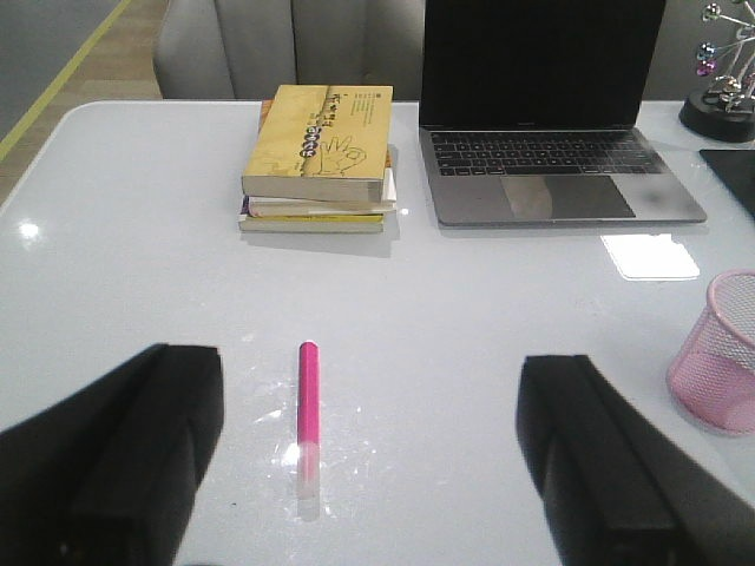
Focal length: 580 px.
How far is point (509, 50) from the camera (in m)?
0.736
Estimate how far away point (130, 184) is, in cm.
67.3
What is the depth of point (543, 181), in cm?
69.4
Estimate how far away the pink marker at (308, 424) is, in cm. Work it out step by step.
Physical size: about 12.5 cm
Endpoints: (308, 341), (308, 498)
Size in the image = 498 - 341 = 157 px
Depth = focal length * physical size / size in the image = 580 * 12.5 / 157 = 46.2 cm
